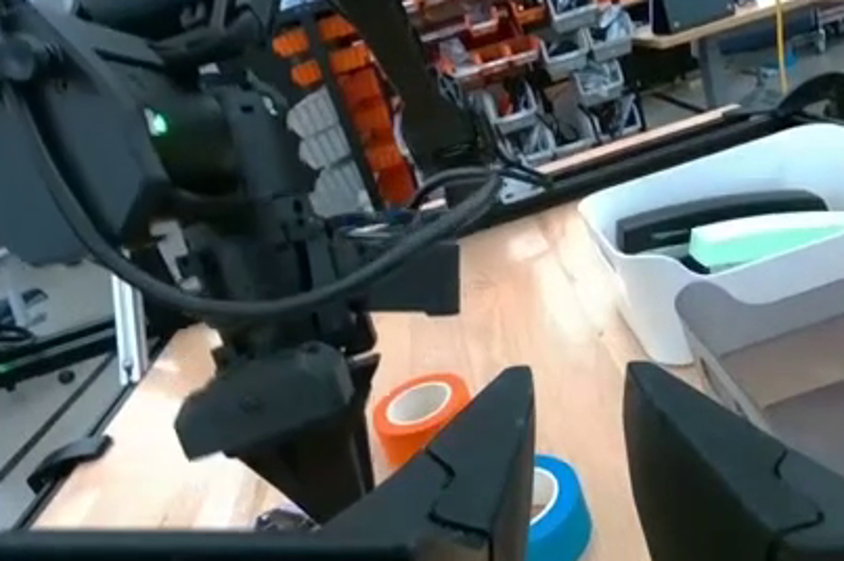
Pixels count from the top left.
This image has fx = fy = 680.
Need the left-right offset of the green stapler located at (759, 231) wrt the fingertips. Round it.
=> The sideways correction needed to align the end effector with the green stapler located at (759, 231) is 15 cm to the right.
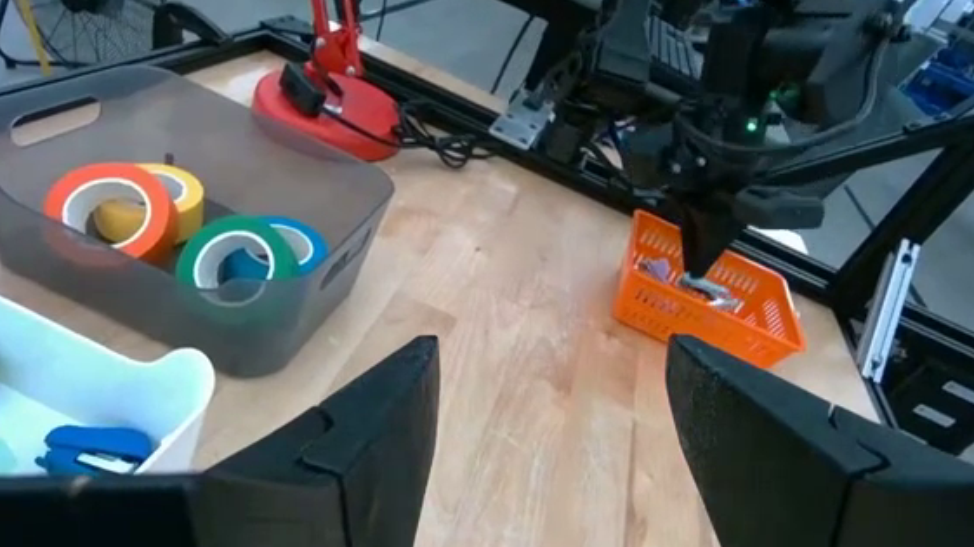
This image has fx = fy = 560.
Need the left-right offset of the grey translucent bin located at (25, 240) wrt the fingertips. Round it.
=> The sideways correction needed to align the end effector with the grey translucent bin located at (25, 240) is 25 cm to the left.
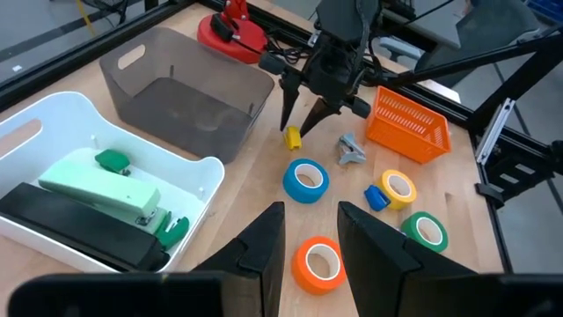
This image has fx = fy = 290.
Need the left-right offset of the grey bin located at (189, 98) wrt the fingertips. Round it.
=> The sideways correction needed to align the end effector with the grey bin located at (189, 98) is 16 cm to the left.
